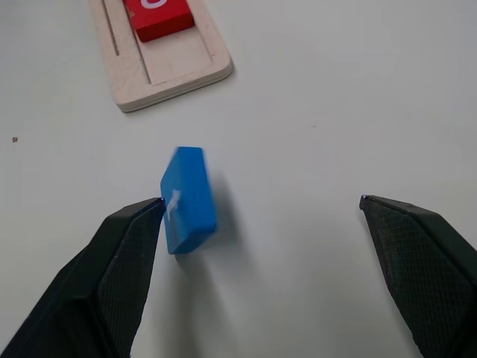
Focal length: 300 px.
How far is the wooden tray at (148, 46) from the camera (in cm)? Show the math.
True size ~ 5.9 cm
Edge pixels: (104, 57), (217, 29)
Size in pixels = sqrt((217 - 104)**2 + (57 - 29)**2) = 116 px
Distance from the camera = focal length * true size / size in pixels = 300 * 5.9 / 116 = 15.3 cm
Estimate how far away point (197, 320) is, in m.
0.104
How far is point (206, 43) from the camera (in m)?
0.147
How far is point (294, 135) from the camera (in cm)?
13.0
